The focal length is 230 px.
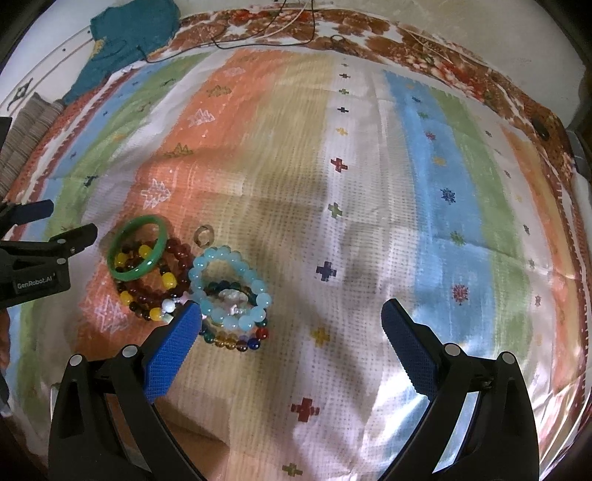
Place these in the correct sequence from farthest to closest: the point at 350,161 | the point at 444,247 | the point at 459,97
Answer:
the point at 459,97, the point at 350,161, the point at 444,247

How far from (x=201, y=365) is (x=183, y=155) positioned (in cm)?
22.1

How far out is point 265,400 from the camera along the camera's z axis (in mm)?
138

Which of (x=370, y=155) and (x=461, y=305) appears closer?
(x=461, y=305)

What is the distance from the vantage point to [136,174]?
0.215 m

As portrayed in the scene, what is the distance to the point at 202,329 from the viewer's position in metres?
0.159

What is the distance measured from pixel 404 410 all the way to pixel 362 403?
4.3 centimetres

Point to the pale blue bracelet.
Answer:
(210, 259)

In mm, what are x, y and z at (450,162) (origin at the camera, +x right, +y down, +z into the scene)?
(216, -111, 248)

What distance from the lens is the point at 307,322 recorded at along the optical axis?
0.536ft

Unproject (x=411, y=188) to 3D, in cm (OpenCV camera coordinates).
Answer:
(12.7, -5.9, 22.0)

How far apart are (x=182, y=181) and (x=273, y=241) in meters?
0.120

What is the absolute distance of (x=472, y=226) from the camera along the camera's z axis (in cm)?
20.7

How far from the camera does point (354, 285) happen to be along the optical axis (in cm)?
17.7

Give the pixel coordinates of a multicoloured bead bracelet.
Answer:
(236,339)

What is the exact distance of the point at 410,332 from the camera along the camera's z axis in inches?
3.15

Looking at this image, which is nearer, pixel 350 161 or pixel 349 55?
pixel 350 161

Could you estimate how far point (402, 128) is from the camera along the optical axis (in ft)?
0.866

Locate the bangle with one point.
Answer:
(127,236)

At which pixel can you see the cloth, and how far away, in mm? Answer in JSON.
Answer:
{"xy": [370, 184], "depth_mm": 218}

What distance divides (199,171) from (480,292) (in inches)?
12.68
